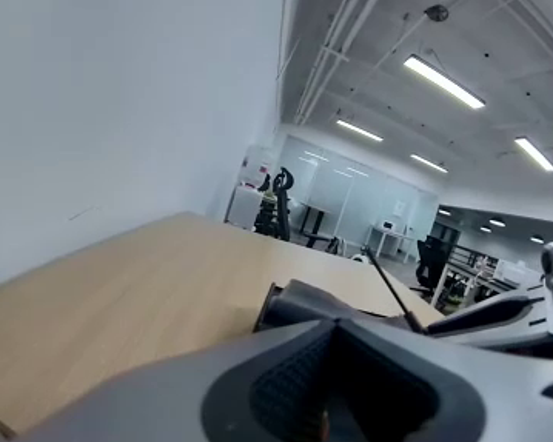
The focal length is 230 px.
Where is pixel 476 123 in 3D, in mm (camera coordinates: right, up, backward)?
(3627, 1829, -3070)

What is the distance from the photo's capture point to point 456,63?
216.5 centimetres

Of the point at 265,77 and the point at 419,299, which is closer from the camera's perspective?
the point at 419,299

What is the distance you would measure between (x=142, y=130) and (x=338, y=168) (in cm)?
439.8

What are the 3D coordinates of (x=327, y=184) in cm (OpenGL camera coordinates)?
(102.4, 76.1, -462.7)

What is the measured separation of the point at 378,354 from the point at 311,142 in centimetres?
490.5

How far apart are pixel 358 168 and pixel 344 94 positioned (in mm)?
1648

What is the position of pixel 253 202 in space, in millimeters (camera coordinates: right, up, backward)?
(-225, 177, -2270)

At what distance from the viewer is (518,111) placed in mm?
2180

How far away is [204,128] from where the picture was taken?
0.985 m

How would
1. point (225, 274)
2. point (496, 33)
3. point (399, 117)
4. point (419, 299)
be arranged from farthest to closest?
point (399, 117) → point (496, 33) → point (419, 299) → point (225, 274)

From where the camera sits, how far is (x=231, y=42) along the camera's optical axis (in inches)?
32.54

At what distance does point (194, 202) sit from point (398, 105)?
441.3 centimetres

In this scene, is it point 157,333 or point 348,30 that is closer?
point 157,333

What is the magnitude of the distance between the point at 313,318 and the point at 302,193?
4504 mm

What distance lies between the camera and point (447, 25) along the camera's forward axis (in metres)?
1.700

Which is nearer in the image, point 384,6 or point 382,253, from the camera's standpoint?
point 384,6

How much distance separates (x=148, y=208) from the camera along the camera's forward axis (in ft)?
2.470

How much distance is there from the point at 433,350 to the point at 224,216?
87.50 inches

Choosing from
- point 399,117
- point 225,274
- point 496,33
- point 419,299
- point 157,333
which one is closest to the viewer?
point 157,333

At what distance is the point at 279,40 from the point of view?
1.569 meters

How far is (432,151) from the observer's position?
416.0 centimetres

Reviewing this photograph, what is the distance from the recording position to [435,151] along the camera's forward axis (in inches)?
163.23
